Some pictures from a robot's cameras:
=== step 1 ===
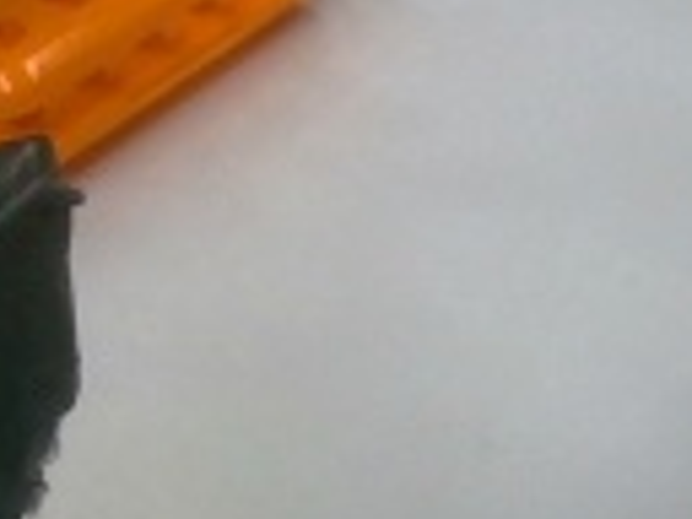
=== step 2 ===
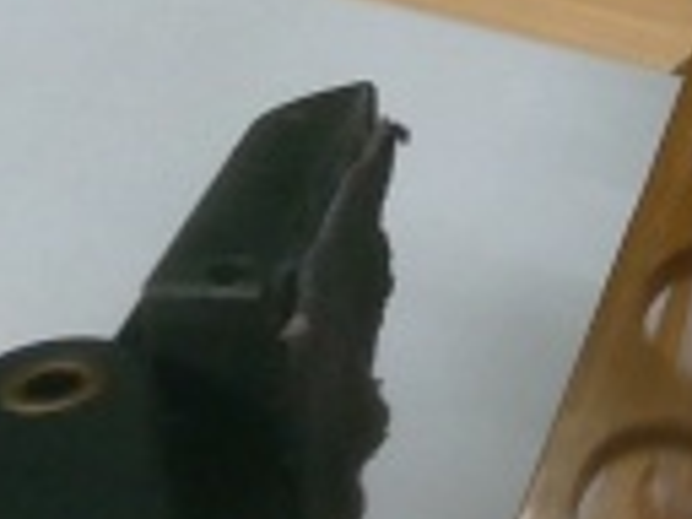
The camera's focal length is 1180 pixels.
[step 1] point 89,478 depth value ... 28.6 cm
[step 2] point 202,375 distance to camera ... 8.0 cm
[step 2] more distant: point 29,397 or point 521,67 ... Point 521,67
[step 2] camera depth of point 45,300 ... 28.7 cm
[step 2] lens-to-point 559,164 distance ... 28.5 cm
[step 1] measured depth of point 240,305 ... 31.5 cm
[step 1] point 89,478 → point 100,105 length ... 11.1 cm
